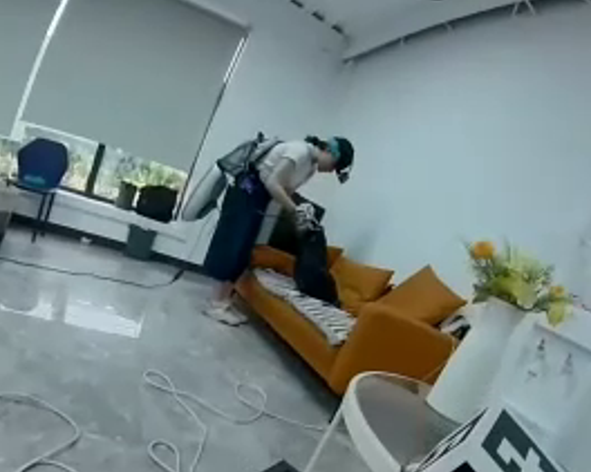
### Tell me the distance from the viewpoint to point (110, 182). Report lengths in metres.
About 3.139 m from the camera.

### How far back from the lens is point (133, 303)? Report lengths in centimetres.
Roughly 176.8 cm.

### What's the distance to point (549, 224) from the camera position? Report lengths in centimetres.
Approximately 145.5 cm.

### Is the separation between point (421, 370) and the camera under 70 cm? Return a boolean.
False

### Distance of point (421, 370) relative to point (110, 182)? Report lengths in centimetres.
Estimated: 315.1 cm.

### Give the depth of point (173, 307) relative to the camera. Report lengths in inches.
Estimated at 77.6 in.

